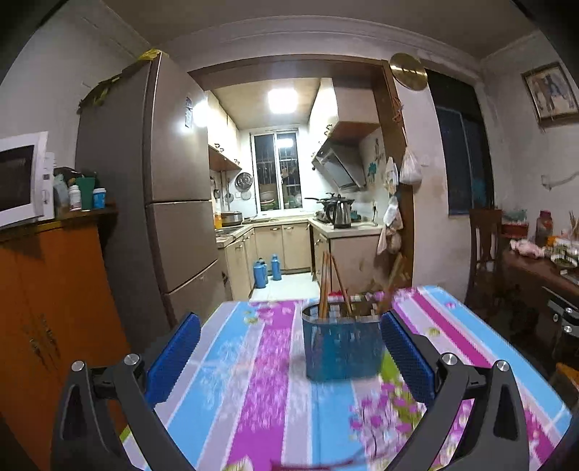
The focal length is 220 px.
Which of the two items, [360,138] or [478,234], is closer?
[478,234]

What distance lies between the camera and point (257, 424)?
26.8cm

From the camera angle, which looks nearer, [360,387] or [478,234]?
[360,387]

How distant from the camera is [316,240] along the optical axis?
243.1cm

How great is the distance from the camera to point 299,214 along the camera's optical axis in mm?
3535

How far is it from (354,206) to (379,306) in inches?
95.77

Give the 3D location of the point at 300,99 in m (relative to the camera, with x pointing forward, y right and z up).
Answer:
(2.354, 0.143, 1.842)

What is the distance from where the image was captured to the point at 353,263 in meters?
1.74

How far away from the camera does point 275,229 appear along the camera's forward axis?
3.17 m

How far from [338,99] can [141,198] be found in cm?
160.1

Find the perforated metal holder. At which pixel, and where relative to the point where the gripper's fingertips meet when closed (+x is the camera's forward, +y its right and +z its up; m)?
(342,346), offset (0.200, 0.088, -0.128)

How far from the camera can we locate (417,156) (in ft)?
4.25

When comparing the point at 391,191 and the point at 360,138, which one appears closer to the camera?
the point at 391,191

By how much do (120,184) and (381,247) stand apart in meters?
1.66

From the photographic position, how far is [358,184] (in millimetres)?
2191

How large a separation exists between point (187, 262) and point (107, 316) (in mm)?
448

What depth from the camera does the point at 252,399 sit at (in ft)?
1.06

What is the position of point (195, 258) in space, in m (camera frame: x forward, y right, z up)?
(1.002, -0.448, -0.055)
